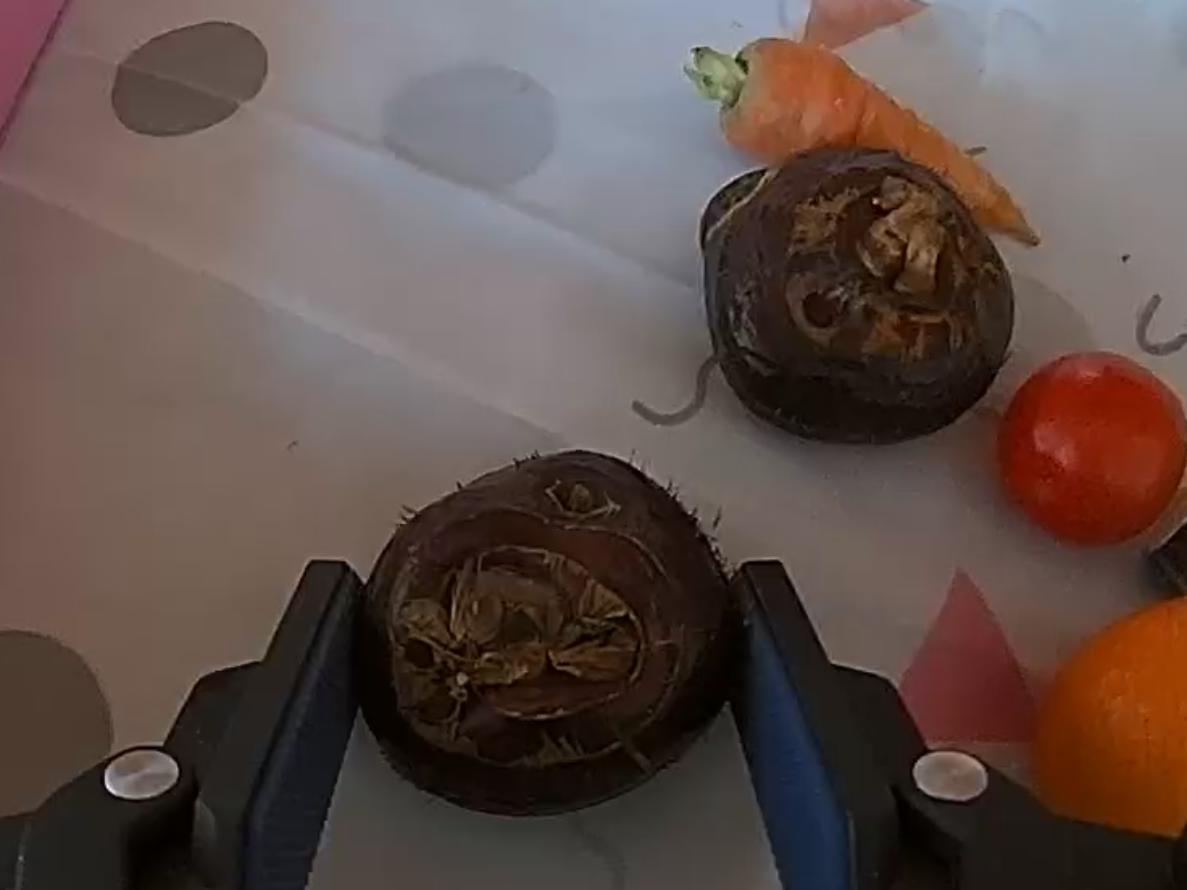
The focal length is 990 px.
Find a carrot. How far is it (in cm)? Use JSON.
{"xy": [847, 116], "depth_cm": 14.7}
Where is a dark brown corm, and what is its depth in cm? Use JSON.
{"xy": [541, 632], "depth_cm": 9.6}
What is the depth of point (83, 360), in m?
0.14
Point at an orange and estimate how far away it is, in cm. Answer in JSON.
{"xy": [1173, 713], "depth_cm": 8.6}
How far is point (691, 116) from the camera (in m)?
0.17
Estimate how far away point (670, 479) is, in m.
0.13
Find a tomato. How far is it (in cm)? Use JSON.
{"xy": [1092, 450], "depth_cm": 11.5}
